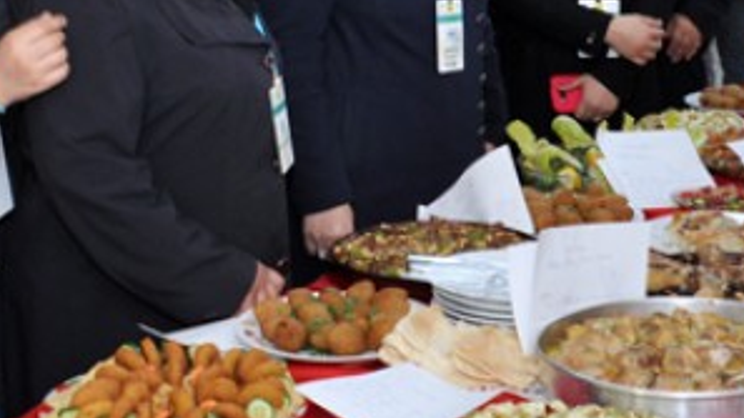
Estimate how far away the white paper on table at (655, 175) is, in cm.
292.0
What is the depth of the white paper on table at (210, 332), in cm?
206.6
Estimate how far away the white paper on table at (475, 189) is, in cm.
243.0
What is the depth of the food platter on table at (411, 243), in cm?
234.5
